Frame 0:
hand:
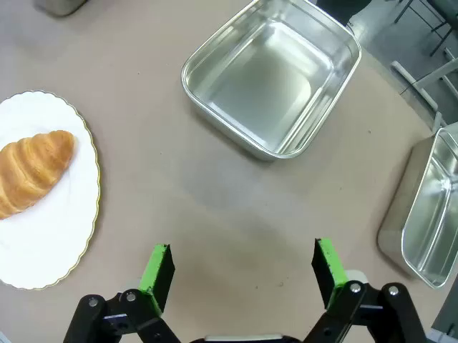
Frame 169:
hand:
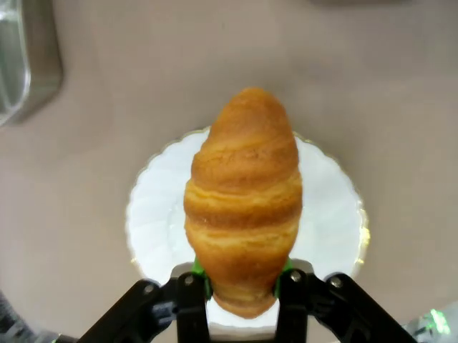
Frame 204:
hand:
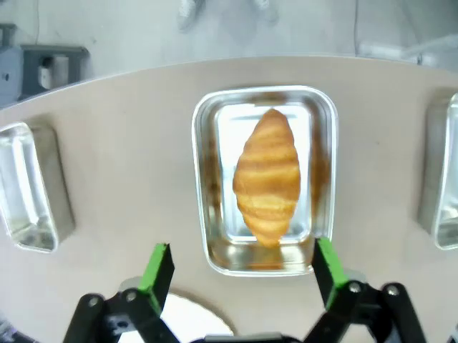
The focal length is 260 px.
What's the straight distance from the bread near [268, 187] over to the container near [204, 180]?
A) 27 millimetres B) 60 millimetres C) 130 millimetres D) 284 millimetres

B) 60 millimetres

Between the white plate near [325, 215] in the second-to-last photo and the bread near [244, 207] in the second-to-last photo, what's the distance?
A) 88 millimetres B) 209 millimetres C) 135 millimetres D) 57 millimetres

C) 135 millimetres

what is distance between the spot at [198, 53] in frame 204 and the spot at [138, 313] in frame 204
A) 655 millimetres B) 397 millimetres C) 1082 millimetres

C) 1082 millimetres

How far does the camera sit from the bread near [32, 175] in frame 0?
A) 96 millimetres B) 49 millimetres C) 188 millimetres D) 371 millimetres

C) 188 millimetres

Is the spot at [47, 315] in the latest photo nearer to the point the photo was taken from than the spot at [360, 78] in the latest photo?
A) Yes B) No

B) No

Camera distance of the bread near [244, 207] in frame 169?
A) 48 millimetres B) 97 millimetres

B) 97 millimetres

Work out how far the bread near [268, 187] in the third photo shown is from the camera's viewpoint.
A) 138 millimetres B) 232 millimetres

B) 232 millimetres

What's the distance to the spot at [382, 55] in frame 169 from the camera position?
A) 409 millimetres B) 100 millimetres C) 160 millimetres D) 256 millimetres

C) 160 millimetres

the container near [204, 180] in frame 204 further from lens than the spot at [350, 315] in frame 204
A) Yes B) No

A) Yes

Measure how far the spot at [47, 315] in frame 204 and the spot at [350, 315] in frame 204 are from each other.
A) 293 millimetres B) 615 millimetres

B) 615 millimetres

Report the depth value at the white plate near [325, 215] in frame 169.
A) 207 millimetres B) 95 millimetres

A) 207 millimetres

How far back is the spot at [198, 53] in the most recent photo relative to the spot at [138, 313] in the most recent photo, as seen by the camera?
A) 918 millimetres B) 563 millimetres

A) 918 millimetres

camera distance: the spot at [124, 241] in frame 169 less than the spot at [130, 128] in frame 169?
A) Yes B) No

B) No

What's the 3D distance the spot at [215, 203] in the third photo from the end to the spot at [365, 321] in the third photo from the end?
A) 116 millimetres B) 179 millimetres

B) 179 millimetres

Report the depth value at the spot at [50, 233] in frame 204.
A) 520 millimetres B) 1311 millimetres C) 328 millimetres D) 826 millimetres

C) 328 millimetres

